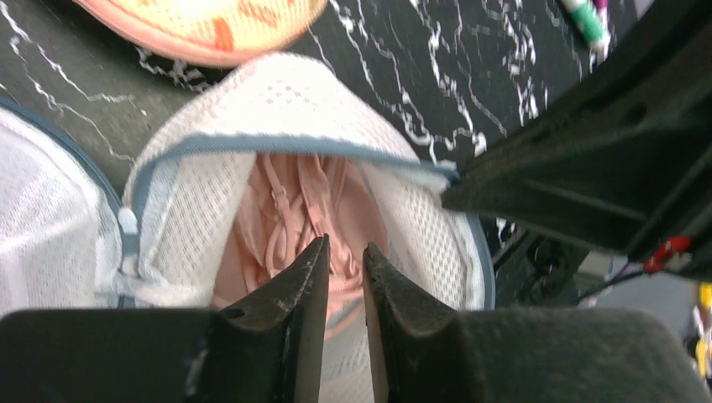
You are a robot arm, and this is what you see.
Determine the distance from the spot at pixel x=515, y=238 to the spot at pixel x=75, y=226. Use cm.
Answer:
Around 35.0 cm
Depth reading at the spot at pixel x=338, y=45 in cm?
Answer:
Around 25.1 cm
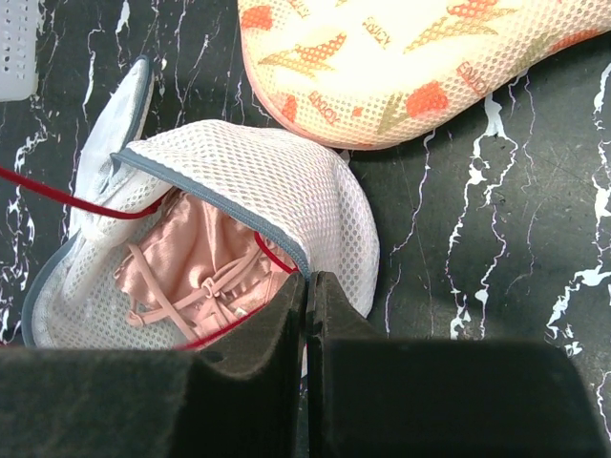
Determine the distance from the spot at pixel x=532, y=140 to the spot at pixel x=43, y=46. Use cm.
Answer:
Around 45.3 cm
Depth reading at the spot at pixel x=553, y=159 in cm?
Answer:
Around 21.4 cm
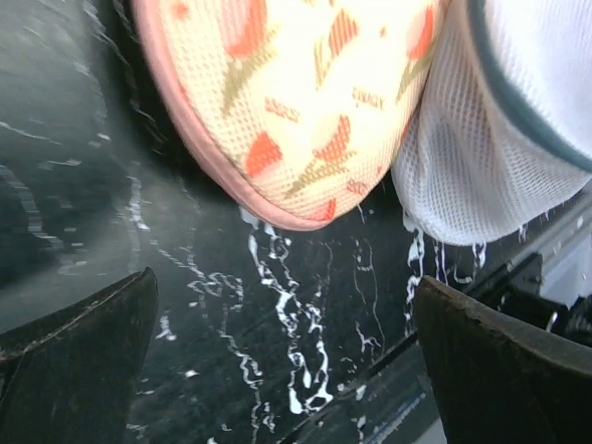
Determine the distance from the spot at pixel x=9, y=100 to the spot at pixel x=75, y=210. Use cm.
Answer:
Around 5.1 cm
Depth reading at the spot at pixel x=410, y=247 in cm?
Answer:
Around 36.6 cm
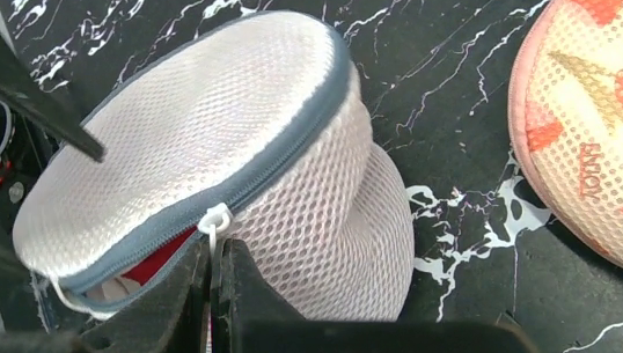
Determine the distance from the spot at pixel x=611, y=333 to the spot at pixel x=555, y=294. Use cm.
Answer:
Around 2.5 cm
Depth reading at the spot at pixel x=586, y=340 in cm?
Answer:
Around 23.4 cm
